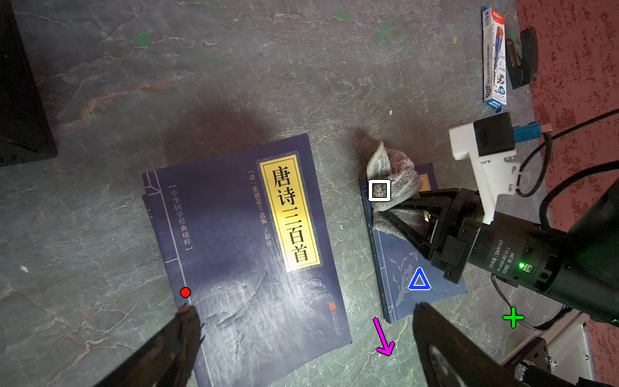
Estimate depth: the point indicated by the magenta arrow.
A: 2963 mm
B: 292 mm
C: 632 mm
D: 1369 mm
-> B
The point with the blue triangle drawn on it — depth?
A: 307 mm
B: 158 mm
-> A
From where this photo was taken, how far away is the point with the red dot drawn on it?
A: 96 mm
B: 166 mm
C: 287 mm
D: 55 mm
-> B
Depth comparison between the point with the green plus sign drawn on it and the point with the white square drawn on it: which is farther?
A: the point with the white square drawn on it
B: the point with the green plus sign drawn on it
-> B
